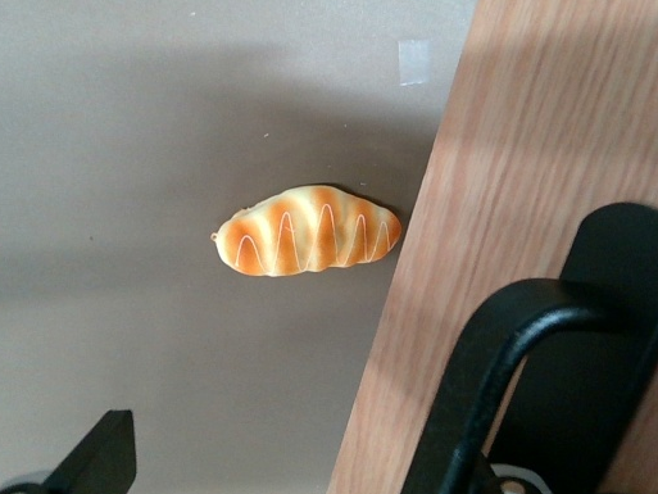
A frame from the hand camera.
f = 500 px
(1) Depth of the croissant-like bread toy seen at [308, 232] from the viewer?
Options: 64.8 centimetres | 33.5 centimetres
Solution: 33.5 centimetres
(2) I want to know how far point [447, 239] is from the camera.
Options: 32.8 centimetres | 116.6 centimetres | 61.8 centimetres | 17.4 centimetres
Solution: 17.4 centimetres
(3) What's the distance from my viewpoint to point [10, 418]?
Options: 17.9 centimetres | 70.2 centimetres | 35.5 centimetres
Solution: 35.5 centimetres
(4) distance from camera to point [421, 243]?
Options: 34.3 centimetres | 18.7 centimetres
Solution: 18.7 centimetres
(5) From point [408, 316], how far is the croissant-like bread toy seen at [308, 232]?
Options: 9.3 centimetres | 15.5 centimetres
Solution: 15.5 centimetres
